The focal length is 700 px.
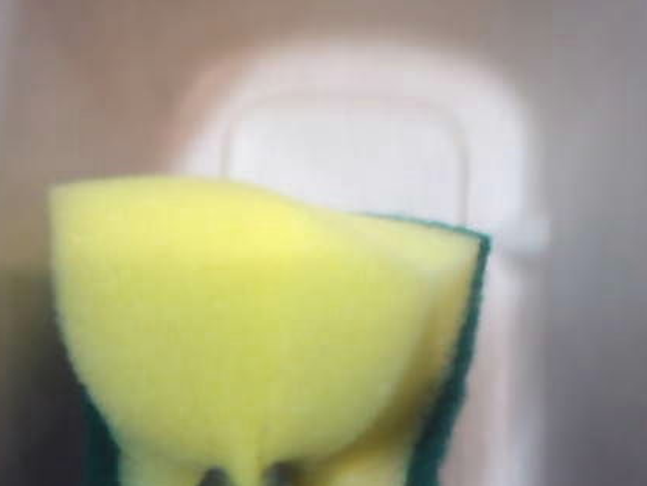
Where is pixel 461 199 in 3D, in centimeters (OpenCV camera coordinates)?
(2.8, -0.9, 14.0)

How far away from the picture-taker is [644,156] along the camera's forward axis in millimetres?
142

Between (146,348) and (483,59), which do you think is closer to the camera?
(146,348)

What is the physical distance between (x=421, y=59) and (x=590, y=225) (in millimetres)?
47

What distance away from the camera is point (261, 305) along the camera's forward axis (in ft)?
0.332

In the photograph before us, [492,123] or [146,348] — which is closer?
[146,348]

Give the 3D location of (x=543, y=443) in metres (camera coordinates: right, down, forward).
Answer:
(0.040, 0.036, 0.131)

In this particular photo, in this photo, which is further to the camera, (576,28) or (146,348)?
(576,28)

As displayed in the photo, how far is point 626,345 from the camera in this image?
13.5 centimetres

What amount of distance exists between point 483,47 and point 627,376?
0.070 metres

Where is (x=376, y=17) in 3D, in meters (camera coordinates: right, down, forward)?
(0.011, -0.046, 0.143)

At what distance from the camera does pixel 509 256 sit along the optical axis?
0.138 meters

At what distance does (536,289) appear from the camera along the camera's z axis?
137 millimetres

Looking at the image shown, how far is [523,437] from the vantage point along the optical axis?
0.132 meters

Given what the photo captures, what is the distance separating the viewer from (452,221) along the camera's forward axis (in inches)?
5.51

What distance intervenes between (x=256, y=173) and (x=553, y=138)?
0.198ft

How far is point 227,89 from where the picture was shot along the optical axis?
146mm

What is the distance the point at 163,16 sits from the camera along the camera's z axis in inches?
5.30

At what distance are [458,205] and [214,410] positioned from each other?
0.068 meters

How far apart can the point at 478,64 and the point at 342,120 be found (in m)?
0.030

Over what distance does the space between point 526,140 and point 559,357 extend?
0.043m
